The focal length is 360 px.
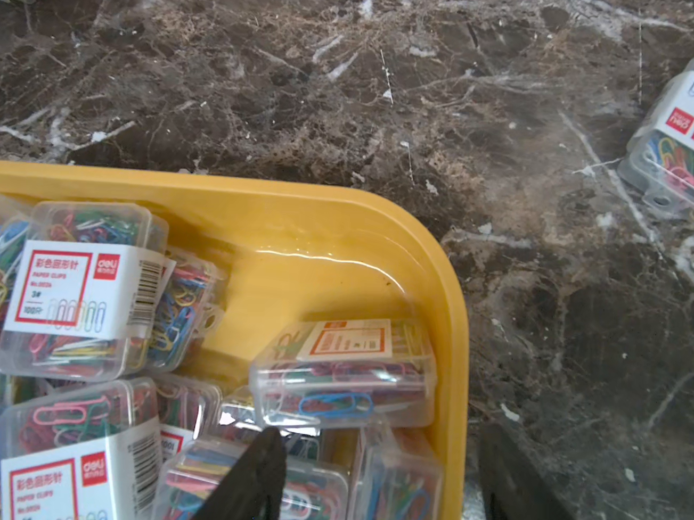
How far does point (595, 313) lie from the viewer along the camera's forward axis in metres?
0.169

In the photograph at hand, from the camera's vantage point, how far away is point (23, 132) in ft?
0.811

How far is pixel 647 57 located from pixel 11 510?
0.352 meters

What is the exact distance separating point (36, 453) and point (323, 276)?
12.7 centimetres

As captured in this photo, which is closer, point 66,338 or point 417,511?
point 417,511

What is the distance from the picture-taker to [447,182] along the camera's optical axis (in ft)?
0.630

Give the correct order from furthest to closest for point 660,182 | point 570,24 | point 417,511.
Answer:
point 570,24 > point 660,182 > point 417,511

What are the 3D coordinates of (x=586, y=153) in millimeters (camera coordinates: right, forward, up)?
(131, 180, 54)

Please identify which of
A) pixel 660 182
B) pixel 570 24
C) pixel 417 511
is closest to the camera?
pixel 417 511

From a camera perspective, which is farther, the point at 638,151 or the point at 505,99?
the point at 505,99

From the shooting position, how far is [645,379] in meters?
0.161

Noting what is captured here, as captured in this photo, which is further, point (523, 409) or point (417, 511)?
point (523, 409)

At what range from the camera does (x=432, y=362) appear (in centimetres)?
12.9

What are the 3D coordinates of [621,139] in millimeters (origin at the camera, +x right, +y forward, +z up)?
(150, 178, 62)

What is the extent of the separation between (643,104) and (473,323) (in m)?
0.148

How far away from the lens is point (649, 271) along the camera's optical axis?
0.547 ft

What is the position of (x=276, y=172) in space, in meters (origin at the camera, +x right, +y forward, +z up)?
(-0.040, 0.211, 0.048)

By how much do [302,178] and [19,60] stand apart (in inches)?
8.48

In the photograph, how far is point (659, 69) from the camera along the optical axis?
17.9 centimetres

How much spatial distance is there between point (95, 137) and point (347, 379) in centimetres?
21.9

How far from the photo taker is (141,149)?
0.230 metres

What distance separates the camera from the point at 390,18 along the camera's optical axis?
0.214m

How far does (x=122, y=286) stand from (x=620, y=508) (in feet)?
0.774
